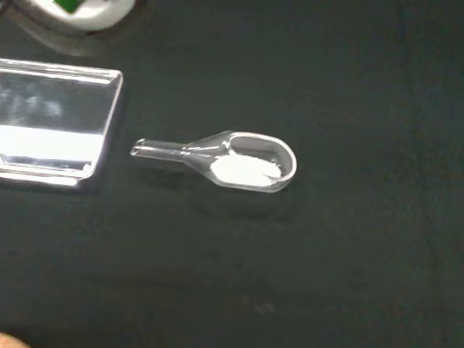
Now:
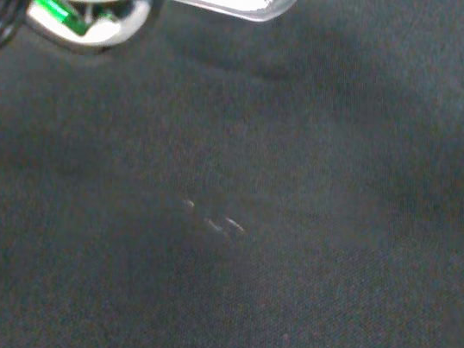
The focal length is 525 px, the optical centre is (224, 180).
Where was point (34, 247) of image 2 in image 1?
[177, 323]
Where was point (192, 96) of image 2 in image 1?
[246, 235]
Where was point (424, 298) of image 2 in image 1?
[381, 334]
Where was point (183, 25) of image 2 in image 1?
[236, 196]
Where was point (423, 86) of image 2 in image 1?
[374, 214]
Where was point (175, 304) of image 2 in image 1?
[249, 346]
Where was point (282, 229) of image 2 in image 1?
[300, 303]
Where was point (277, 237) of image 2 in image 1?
[298, 308]
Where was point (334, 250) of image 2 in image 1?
[329, 313]
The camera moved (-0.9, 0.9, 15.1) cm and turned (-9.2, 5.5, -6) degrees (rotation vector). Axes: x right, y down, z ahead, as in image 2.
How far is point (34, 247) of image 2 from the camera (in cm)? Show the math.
In image 1: (177, 323)
Lens distortion: small
Without the rotation = (177, 323) rotated by (9.2, -5.5, 6) degrees = (118, 229)
Parallax in x = 118 - 34 = 84 px
Pixels from centre = 118 - 224 = -106 px
Depth = (focal length * move right - pixels from centre * move ahead) / parallax = (525 * (-0.9) - (-106) * 15.1) / 84 = (-472.5 - (-1600.6)) / 84 = 1128.1 / 84 = 13.4 cm
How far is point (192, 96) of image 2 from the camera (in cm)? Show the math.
In image 1: (246, 235)
Lens distortion: small
Without the rotation = (246, 235) rotated by (9.2, -5.5, 6) degrees = (194, 150)
Parallax in y = 150 - 96 = 54 px
Pixels from centre = 150 - 180 = -30 px
Depth = (focal length * move down - pixels from centre * move ahead) / parallax = (525 * 0.9 - (-30) * 15.1) / 54 = (472.5 - (-453)) / 54 = 925.5 / 54 = 17.1 cm
